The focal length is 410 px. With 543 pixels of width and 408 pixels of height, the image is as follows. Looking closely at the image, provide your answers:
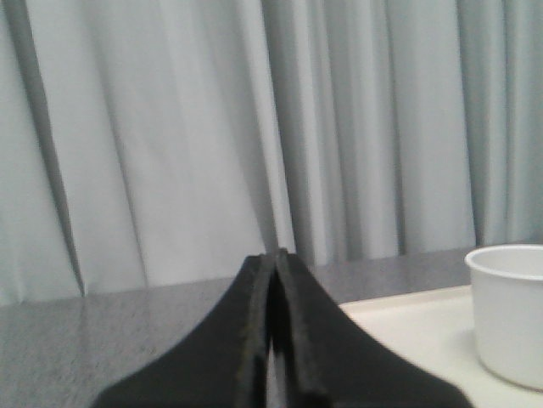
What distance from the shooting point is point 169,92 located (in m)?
0.61

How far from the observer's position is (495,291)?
30.7cm

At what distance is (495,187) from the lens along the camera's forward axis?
713 mm

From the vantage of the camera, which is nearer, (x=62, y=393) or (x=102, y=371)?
(x=62, y=393)

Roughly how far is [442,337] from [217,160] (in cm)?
38.0

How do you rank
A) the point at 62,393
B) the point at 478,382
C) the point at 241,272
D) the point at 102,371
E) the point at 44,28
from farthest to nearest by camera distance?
the point at 44,28 → the point at 102,371 → the point at 62,393 → the point at 478,382 → the point at 241,272

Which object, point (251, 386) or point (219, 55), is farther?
point (219, 55)

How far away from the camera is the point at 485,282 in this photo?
1.026ft

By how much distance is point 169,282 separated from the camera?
63.7cm

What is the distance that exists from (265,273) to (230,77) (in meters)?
0.57

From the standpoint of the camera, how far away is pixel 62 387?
1.212 feet

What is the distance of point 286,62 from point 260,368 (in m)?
0.64

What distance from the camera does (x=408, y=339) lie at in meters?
0.39

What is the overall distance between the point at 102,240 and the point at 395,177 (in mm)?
479

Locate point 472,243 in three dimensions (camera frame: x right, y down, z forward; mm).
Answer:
(342, 100, 718)

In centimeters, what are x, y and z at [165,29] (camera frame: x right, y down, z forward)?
(-15.1, -22.1, 59.6)

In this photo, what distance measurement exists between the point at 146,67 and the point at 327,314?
0.60 m

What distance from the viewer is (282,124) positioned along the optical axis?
0.68m

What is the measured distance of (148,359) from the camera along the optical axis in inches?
16.00

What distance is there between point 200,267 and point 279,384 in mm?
561

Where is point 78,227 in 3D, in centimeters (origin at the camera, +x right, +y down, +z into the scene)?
(-27.6, 6.0, 59.7)

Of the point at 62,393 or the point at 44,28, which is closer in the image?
the point at 62,393

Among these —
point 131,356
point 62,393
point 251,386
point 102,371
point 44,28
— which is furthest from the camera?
point 44,28
